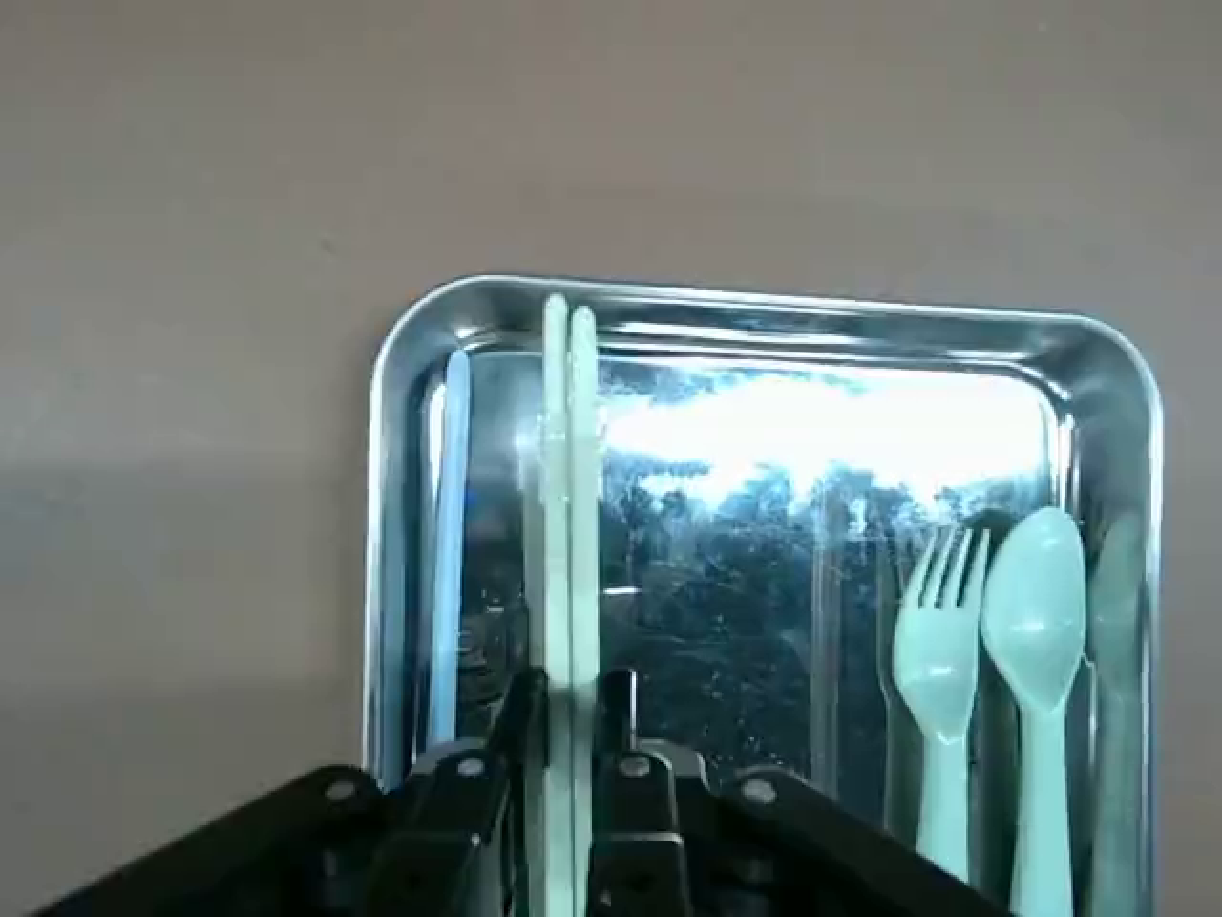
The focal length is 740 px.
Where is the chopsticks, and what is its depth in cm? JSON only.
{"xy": [568, 497], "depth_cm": 15.7}
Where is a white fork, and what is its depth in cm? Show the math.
Position in the image: (934, 661)
Edge pixels: (903, 701), (973, 705)
Apparent size = √((973 − 903)² + (705 − 701)²) = 70 px
True size ≈ 2.0 cm
Distance = focal length × true size ÷ apparent size = 740 × 2.0 ÷ 70 = 21.1 cm
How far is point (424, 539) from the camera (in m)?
0.184
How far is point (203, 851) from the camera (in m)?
0.090
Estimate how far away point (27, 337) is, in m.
0.173
